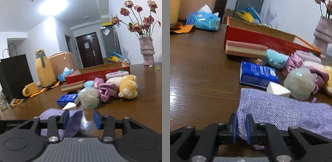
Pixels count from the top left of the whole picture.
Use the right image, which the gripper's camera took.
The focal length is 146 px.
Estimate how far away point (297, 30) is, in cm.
147.4
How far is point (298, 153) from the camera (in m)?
0.071
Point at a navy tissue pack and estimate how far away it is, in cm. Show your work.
Pixel: (258, 75)
Opposite edges: (239, 72), (279, 80)
Apparent span = √((279 - 239)² + (80 - 72)²) = 41 px
Real span ≈ 7.8 cm
Depth = focal length · real span / apparent span = 146 · 7.8 / 41 = 27.8 cm
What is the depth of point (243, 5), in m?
2.891
